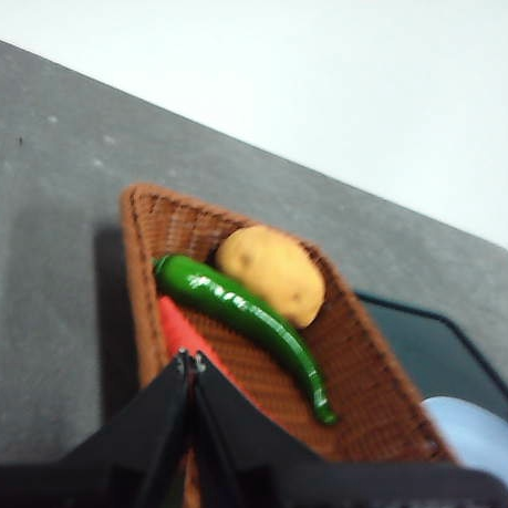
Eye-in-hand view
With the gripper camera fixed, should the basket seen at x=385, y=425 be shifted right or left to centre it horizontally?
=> Left
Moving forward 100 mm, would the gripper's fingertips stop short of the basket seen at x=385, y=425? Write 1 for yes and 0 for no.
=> 1
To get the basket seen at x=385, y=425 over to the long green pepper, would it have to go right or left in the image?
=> Left
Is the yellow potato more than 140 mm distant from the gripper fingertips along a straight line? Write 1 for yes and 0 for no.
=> 1
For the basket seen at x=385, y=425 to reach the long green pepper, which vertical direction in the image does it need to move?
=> Up
